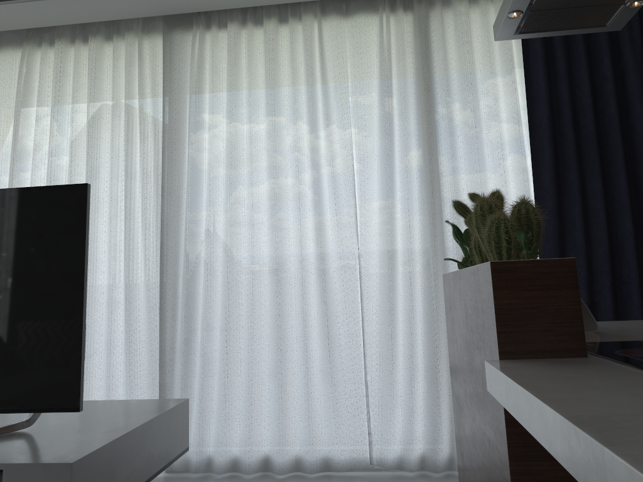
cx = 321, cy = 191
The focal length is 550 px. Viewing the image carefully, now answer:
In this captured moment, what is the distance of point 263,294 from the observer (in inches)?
119

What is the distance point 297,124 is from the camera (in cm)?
312

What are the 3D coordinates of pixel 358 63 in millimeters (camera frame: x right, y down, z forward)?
(209, -729, 3162)

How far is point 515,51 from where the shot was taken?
3.09 meters

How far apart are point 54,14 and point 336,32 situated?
64.1 inches

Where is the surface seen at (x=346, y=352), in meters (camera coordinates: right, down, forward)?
(0.13, 0.84, 2.91)

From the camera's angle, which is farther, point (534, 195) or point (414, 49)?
point (414, 49)

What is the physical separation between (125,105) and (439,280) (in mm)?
2057

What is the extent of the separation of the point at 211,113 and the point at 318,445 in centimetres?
188

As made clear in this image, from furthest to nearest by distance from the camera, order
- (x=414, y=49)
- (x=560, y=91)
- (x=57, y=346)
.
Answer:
(x=414, y=49)
(x=560, y=91)
(x=57, y=346)

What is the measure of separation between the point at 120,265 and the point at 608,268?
2.60m

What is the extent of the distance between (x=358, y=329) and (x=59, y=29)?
2.57 m

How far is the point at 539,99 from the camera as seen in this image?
2.94 m

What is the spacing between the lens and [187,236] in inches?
120

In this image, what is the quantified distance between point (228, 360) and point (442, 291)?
1179mm

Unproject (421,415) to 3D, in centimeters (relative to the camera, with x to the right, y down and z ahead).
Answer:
(51, 114, 282)

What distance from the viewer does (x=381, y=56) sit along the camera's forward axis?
3098mm

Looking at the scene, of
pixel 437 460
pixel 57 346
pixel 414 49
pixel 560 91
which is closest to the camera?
pixel 57 346

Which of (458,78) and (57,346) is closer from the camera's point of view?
(57,346)

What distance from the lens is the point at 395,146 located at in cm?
309

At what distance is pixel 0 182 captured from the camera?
3.32 metres

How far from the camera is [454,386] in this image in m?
2.02

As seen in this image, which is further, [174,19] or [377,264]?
[174,19]
